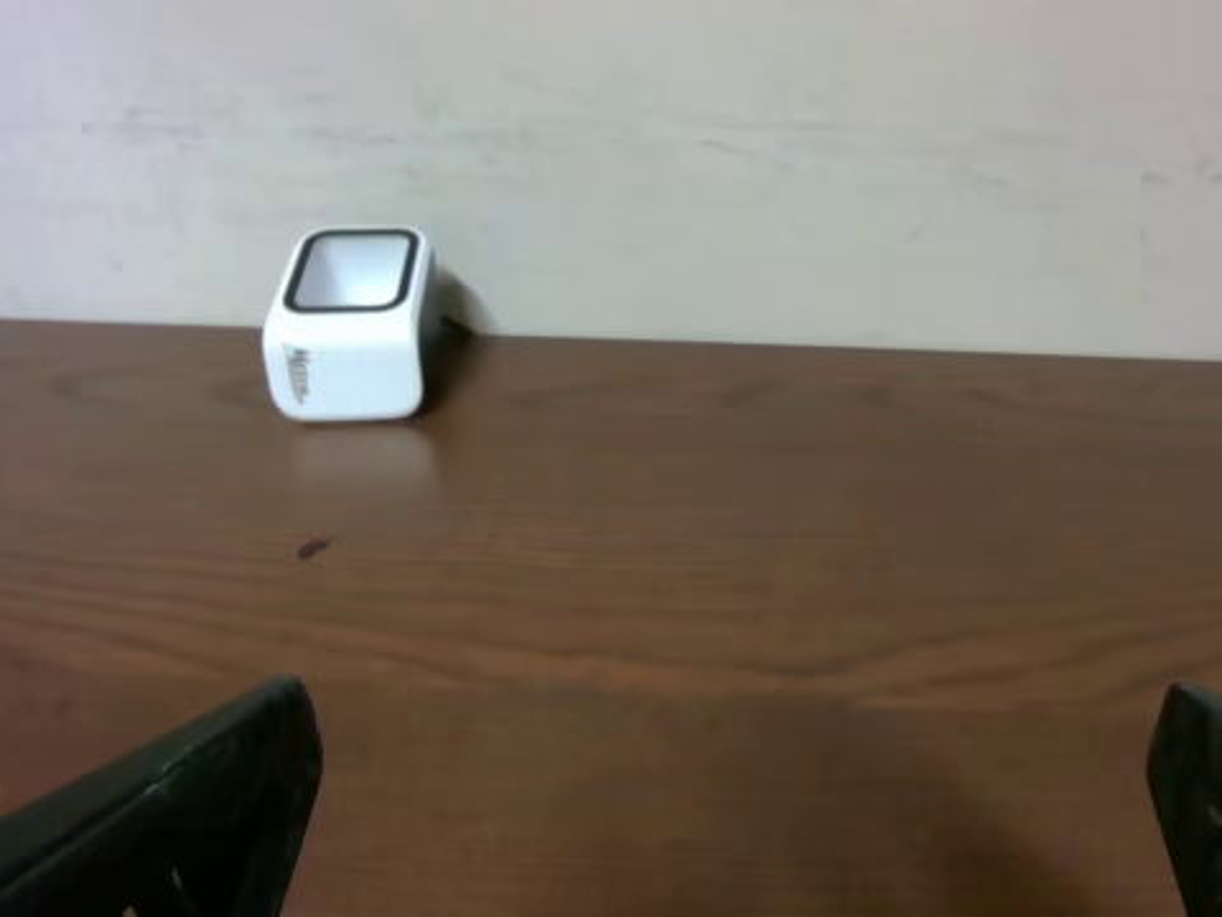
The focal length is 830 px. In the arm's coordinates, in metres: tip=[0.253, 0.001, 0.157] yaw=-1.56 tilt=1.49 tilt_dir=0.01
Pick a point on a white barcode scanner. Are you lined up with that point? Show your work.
White barcode scanner: at (357, 317)
Going straight down, the gripper lands: below the image
Gap right in the image ≈ -0.217 m
Gap up in the image ≈ 0.385 m
Image right, in the arm's axes = (cos(yaw), sin(yaw)) = (cos(-1.56), sin(-1.56)) = (0.011, -1.000)
Image up, in the arm's axes = (-sin(yaw), cos(yaw)) = (1.000, 0.011)
Move = gap right × image right + gap up × image up = -0.217 × (0.011, -1.000) + 0.385 × (1.000, 0.011) = (0.383, 0.221) m
Goal = tip + move = (0.253, 0.001) + (0.383, 0.221) = (0.636, 0.222) m
Length of the move = √(0.383² + 0.221²) = 0.442 m
Lined up (within 0.02 m)? 0.442 ≥ 0.02, so no
